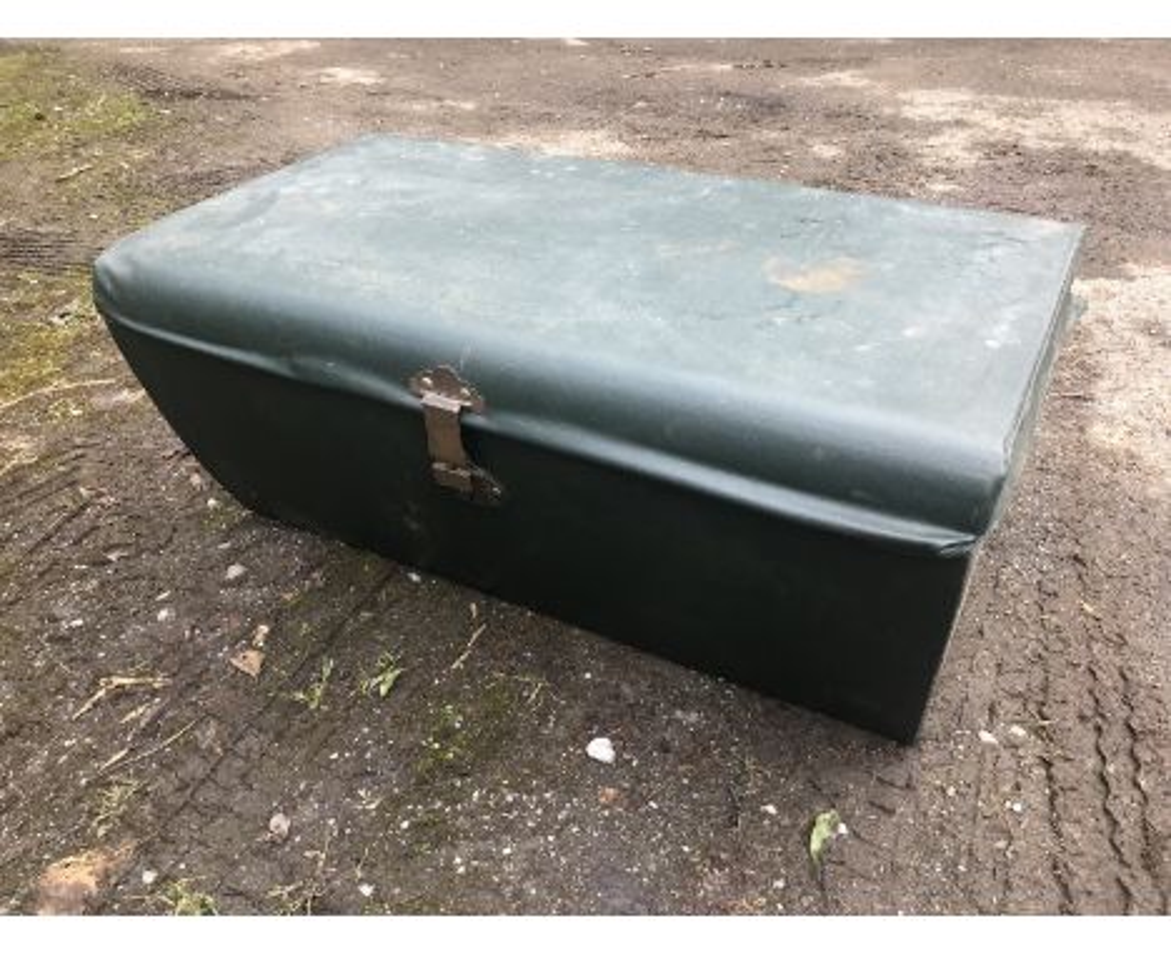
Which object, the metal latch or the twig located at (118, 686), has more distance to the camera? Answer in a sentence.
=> The twig sits farther back.
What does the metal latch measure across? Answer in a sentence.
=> I'd estimate 48mm.
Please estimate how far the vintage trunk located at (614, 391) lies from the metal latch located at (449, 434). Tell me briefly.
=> Looks like 152mm.
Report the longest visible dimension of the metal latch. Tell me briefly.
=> Best guess, 112mm.
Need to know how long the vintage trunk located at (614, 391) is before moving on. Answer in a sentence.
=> It measures roughly 762mm.
